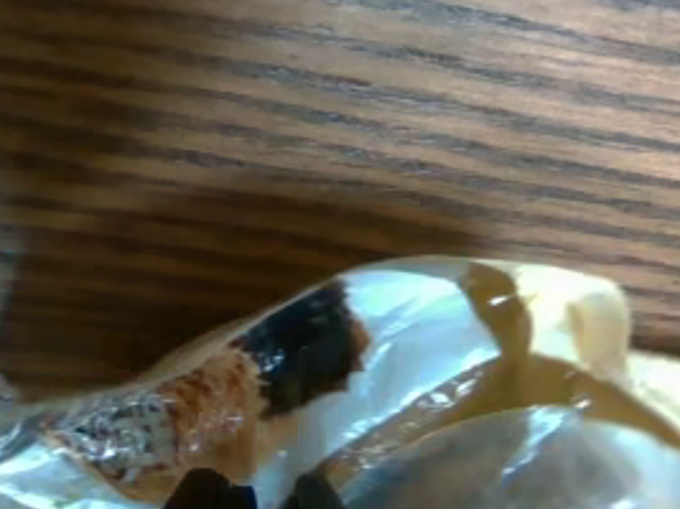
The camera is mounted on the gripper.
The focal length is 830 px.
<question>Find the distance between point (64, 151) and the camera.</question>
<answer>Around 0.089 metres</answer>
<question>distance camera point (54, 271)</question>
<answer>Around 0.096 metres</answer>
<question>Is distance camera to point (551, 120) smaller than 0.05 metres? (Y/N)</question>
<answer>N</answer>
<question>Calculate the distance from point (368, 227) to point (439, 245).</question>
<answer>Around 0.009 metres</answer>
